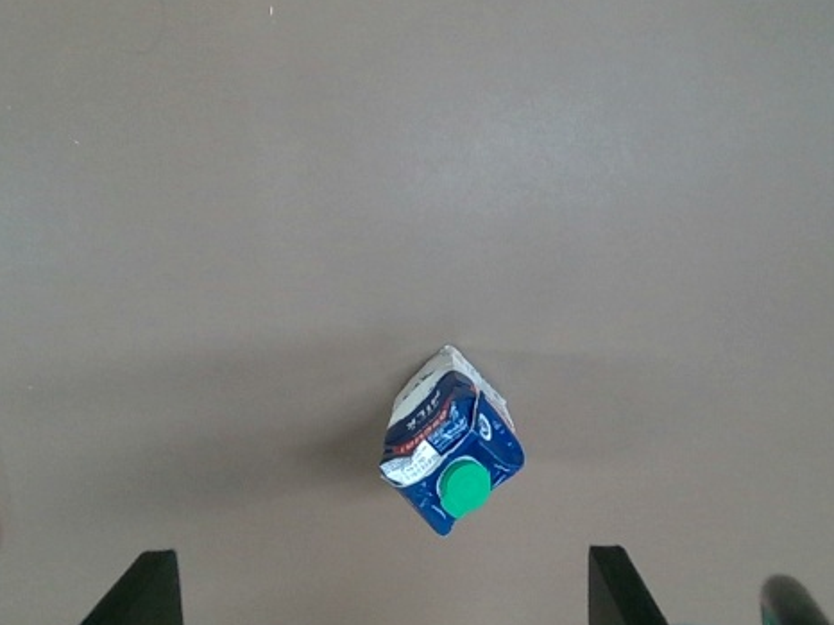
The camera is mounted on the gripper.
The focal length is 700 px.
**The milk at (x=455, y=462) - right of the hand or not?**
yes

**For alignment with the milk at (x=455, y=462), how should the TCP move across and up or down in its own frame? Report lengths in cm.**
right 2.9 cm and down 6.7 cm

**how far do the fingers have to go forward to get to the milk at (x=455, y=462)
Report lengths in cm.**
25.9 cm

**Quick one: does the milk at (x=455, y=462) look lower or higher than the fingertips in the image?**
higher

